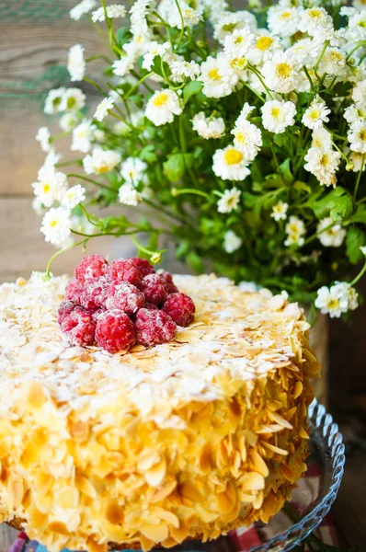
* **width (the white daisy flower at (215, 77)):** 2.5 cm
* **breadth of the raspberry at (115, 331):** 2.2 cm
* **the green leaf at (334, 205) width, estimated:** 1.9 cm
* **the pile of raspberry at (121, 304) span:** 7.5 cm
